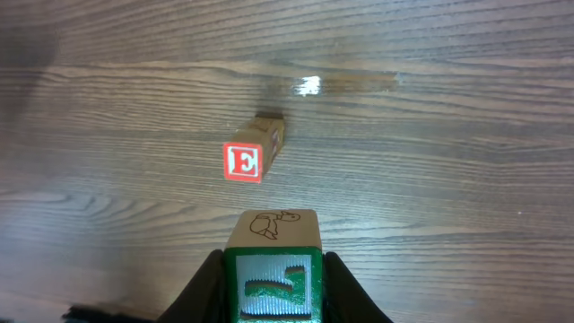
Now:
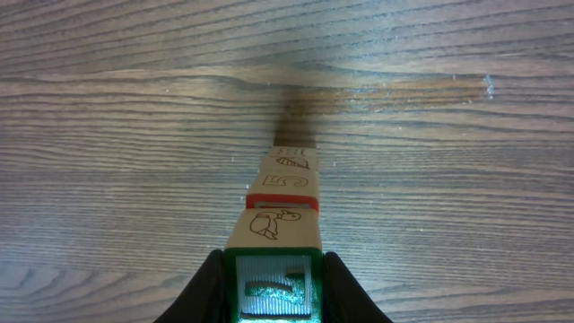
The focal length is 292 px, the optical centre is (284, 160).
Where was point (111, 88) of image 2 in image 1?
[147, 73]
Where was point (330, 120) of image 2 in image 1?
[292, 100]
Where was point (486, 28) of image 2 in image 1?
[397, 39]
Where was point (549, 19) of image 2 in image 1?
[439, 35]
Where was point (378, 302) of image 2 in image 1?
[327, 231]
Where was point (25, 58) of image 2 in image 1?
[91, 52]
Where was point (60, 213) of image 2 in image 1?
[112, 159]
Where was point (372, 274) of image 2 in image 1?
[323, 210]
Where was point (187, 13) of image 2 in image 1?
[197, 24]
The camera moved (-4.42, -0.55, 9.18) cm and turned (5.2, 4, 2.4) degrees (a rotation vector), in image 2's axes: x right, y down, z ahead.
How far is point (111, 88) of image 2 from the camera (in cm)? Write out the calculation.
Match in image 1: (147, 73)
Lens distortion: small
With the camera's turn undone = (147, 73) rotated by (-5.2, -4, -2.4) degrees = (122, 105)
Disparity in y = 105 − 88 = 17 px
Pixels from centre = 105 − 160 = -55 px
Depth = (focal length × move down − pixels from centre × move ahead) ÷ disparity = (292 × (-0.55) − (-55) × 9.18) ÷ 17 = (-160.6 − (-504.9)) ÷ 17 = 344.3 ÷ 17 = 20.3 cm
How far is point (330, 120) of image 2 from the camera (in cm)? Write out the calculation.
Match in image 1: (292, 100)
Lens distortion: small
With the camera's turn undone = (292, 100) rotated by (-5.2, -4, -2.4) degrees = (270, 127)
Disparity in x = 270 − 330 = -60 px
Pixels from centre = 270 − 284 = -14 px
Depth = (focal length × move right − pixels from centre × move ahead) ÷ disparity = (292 × (-4.42) − (-14) × 9.18) ÷ (-60) = (-1290.64 − (-128.52)) ÷ (-60) = -1162.12 ÷ (-60) = 19.4 cm
